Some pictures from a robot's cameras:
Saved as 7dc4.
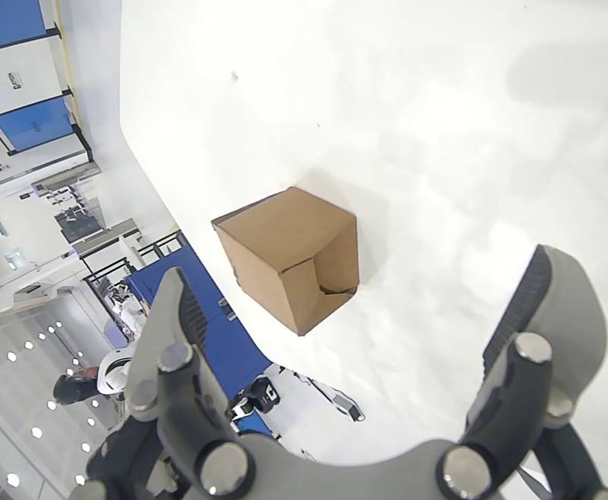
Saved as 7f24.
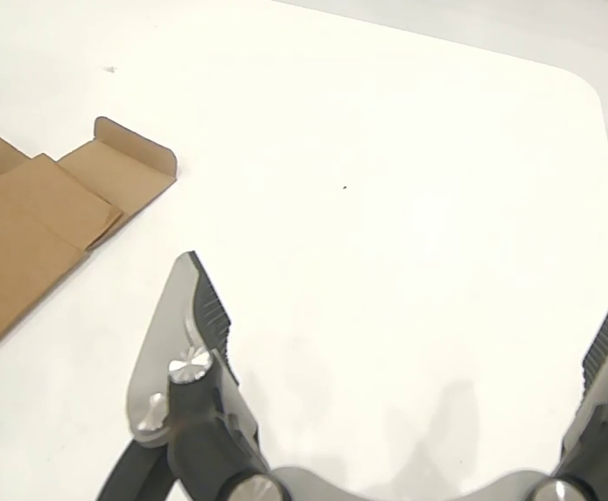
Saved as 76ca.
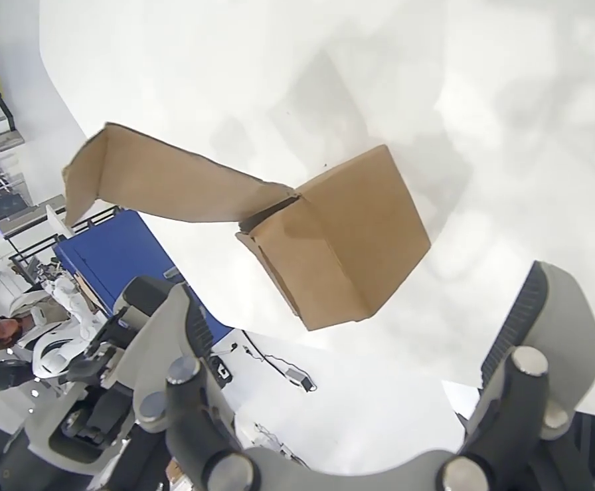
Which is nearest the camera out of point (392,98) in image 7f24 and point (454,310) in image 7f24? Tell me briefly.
Point (454,310) in image 7f24 is the nearer one.
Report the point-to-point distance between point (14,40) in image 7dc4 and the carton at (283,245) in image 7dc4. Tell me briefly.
About 493.6cm, straight-line.
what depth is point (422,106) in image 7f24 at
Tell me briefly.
37.7cm.
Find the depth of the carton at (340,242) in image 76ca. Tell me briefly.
It's roughly 16.8cm from the lens.
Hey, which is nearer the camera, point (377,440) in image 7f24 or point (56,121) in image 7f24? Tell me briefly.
Closer: point (377,440) in image 7f24
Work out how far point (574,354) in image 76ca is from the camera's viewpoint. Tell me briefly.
Point (574,354) in image 76ca sits about 6.5cm away.
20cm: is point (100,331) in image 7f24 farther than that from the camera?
yes
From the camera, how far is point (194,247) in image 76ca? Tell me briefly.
The camera is 55.6cm from point (194,247) in image 76ca.
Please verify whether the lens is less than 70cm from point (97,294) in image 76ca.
no
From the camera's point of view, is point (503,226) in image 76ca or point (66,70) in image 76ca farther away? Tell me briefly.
That would be point (66,70) in image 76ca.
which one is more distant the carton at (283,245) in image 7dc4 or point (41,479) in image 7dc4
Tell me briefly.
Point (41,479) in image 7dc4 is more distant.
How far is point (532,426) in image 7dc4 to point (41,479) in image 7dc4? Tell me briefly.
I'd say 691.3cm.
